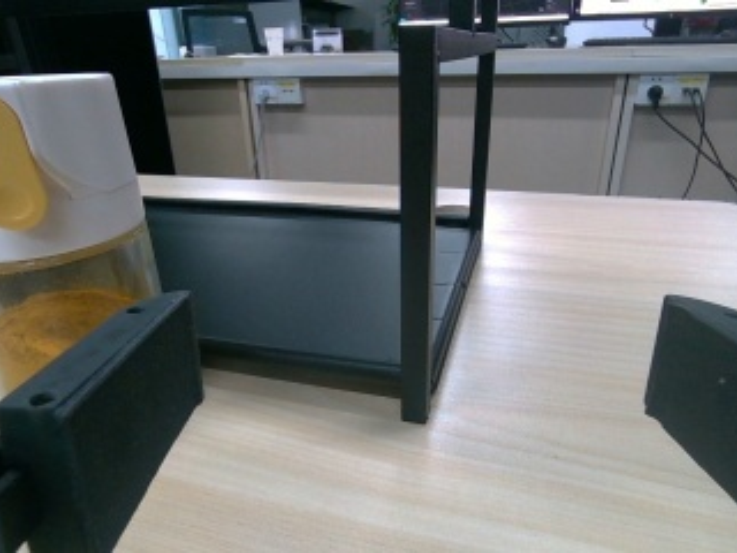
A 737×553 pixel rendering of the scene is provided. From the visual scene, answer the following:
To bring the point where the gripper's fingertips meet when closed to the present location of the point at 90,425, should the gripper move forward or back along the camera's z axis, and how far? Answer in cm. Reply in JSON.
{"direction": "back", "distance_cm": 5.1}

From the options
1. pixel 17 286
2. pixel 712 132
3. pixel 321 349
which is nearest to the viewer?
pixel 17 286

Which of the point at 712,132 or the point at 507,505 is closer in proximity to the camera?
the point at 507,505

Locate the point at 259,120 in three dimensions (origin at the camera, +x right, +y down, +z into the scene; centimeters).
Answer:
(-34.2, -48.7, 157.5)

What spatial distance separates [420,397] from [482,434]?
1.20 inches

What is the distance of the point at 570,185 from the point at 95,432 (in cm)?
150.5

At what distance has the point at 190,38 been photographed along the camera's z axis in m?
2.521

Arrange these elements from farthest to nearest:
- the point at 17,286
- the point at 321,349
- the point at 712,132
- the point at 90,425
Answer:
1. the point at 712,132
2. the point at 321,349
3. the point at 17,286
4. the point at 90,425

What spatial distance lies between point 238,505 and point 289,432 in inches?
1.60

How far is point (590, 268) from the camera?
374mm

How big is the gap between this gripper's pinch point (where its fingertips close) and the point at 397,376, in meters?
0.123

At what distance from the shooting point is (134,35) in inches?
52.66

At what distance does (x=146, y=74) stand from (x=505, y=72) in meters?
0.980

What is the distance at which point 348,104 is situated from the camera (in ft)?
4.931

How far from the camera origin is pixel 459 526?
6.72 inches

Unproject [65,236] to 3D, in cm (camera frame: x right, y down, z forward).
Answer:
(-9.7, -1.3, 16.2)

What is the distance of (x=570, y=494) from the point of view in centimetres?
18.2

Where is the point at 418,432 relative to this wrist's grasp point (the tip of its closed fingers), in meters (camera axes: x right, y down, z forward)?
(0.011, 0.060, 0.103)

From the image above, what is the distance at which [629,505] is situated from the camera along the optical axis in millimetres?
176

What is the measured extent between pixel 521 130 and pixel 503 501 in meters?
1.360

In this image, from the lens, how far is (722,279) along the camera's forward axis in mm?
351

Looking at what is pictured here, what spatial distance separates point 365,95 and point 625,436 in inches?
55.53

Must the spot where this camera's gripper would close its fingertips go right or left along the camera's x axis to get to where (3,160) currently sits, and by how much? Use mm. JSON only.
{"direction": "left", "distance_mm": 115}

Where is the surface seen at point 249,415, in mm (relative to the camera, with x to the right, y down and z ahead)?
(-53, 63, 227)

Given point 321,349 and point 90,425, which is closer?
point 90,425

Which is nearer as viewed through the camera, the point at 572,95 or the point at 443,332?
the point at 443,332

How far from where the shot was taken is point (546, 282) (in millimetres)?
353
